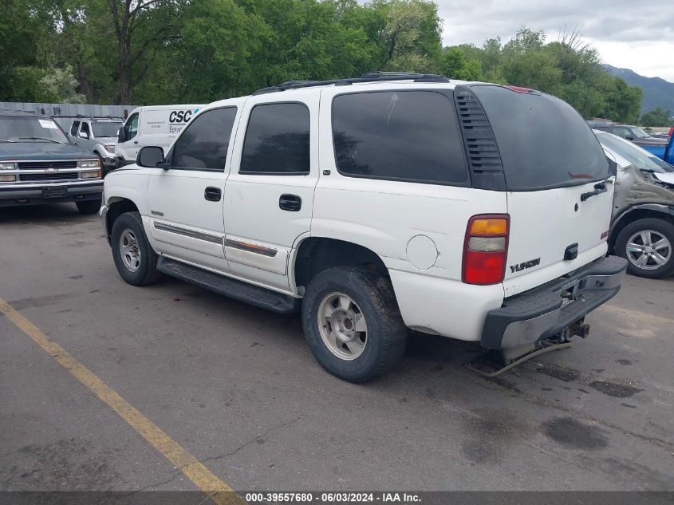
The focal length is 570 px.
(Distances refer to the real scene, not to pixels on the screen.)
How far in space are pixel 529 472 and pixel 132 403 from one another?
2.45 m

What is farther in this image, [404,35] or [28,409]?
[404,35]

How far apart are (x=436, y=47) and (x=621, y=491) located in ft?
189

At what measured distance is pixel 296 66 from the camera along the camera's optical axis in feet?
126

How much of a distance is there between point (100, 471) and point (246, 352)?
1692mm

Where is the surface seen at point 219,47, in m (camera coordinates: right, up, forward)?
(-6.18, 10.80, 30.11)

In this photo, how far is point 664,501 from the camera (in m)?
2.83

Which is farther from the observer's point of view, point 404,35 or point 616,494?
point 404,35

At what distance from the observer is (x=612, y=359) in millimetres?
4578

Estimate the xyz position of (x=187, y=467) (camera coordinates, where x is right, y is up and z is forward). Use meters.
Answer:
(-0.80, -1.15, 3.05)

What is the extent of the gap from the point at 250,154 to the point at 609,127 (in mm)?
19051

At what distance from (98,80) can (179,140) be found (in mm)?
37066

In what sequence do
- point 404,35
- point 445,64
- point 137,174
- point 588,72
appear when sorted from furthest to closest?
1. point 588,72
2. point 445,64
3. point 404,35
4. point 137,174

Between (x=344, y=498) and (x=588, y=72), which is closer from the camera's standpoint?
(x=344, y=498)

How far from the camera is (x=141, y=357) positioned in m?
4.44

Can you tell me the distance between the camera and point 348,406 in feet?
12.2

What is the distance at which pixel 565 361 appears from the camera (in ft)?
14.8

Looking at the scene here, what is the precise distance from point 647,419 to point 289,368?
2.42m

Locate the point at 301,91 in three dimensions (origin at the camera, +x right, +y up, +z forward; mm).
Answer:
(-262, 1204, 4270)

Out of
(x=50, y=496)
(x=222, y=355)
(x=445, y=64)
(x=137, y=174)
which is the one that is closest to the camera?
(x=50, y=496)

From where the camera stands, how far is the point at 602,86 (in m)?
74.4

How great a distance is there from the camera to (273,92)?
468 cm

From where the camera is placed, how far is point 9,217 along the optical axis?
10742 mm
